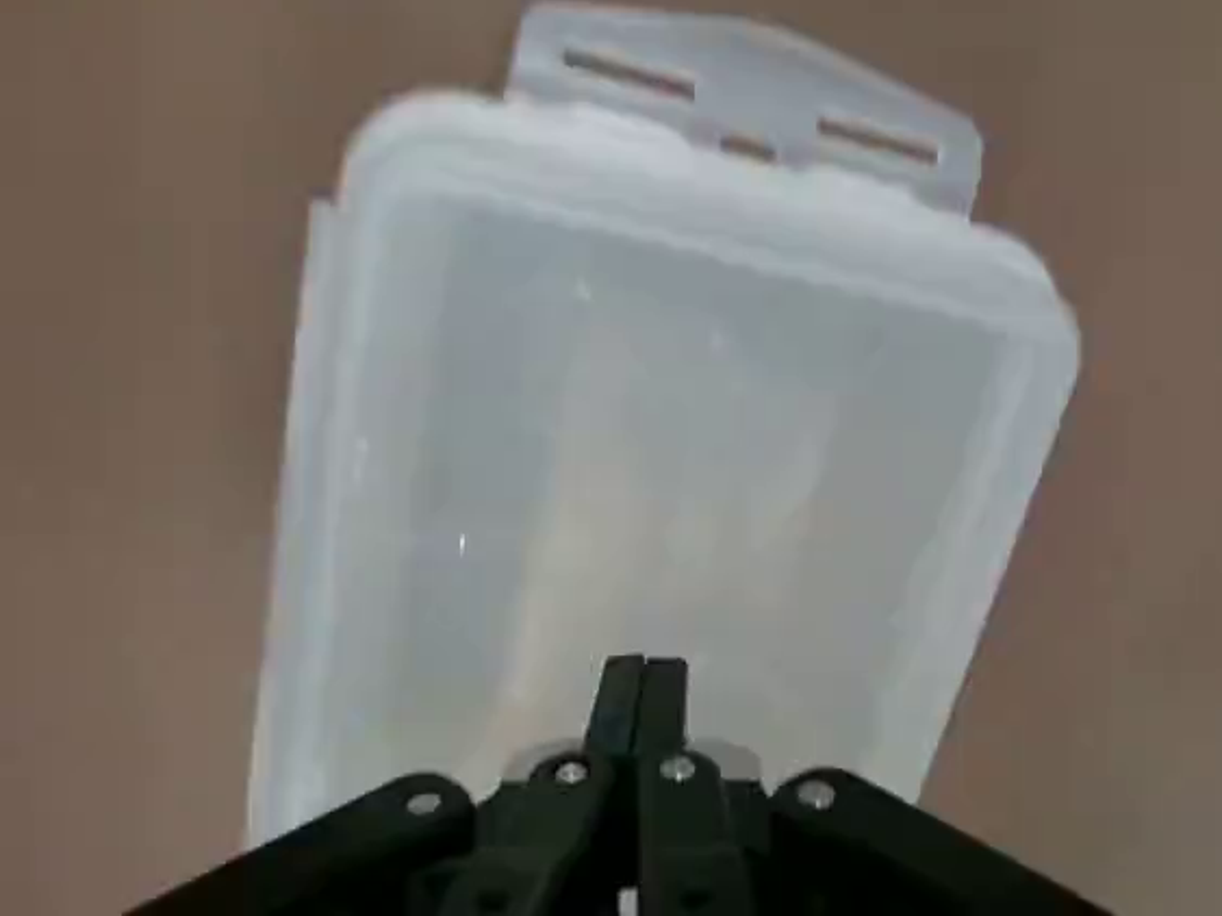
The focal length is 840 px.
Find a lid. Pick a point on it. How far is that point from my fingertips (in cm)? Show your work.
Where the fingertips would meet: pixel (651, 693), depth: about 15.6 cm
Lid: pixel (643, 389), depth: about 28.4 cm
Ahead = object depth - fingertip depth = 28.4 - 15.6 = 12.8 cm
Right of the fingertips: about -1.0 cm
Down from the fingertips: about -5.8 cm
Straight-line distance = sqrt(ahead^2 + right^2 + down^2) = sqrt(12.8^2 + (-1.0)^2 + (-5.8)^2) = 14.1 cm
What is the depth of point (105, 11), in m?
0.255
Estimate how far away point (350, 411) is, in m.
0.182
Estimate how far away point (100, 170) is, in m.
0.267
